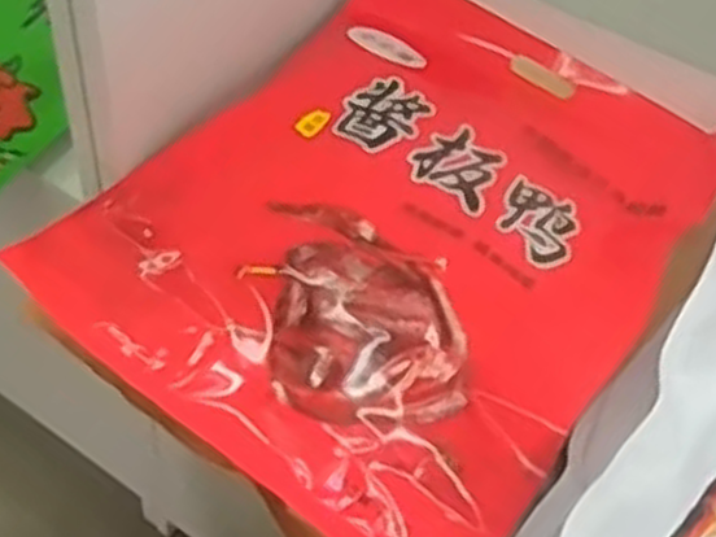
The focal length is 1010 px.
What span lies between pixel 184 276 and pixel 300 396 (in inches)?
4.22

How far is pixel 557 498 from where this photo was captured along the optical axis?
0.61 m

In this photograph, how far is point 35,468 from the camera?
1210 mm

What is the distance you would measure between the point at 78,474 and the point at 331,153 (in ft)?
2.24

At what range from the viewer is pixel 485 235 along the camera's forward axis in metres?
0.68

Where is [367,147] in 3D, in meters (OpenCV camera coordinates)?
(0.007, -0.086, 0.718)

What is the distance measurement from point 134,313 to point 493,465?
0.23m

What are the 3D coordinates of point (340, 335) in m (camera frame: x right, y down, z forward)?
(-0.011, 0.039, 0.610)

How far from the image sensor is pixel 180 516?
3.674 ft

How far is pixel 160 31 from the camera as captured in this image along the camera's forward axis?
2.112 ft

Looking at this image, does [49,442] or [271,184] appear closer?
[271,184]

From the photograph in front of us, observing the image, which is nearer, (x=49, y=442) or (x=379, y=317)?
(x=379, y=317)

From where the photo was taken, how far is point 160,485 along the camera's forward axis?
3.671ft

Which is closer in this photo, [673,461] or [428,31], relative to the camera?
[673,461]

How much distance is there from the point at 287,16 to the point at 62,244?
0.829ft

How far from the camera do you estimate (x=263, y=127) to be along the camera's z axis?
714mm

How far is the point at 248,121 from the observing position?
0.71m

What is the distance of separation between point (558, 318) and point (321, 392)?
16.4 centimetres

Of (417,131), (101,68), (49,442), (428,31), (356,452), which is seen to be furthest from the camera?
(49,442)

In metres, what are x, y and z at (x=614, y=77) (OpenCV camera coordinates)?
(0.198, -0.149, 0.805)

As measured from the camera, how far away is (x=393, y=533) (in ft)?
1.80

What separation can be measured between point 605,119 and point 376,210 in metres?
0.21

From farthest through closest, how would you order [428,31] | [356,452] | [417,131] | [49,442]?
1. [49,442]
2. [428,31]
3. [417,131]
4. [356,452]
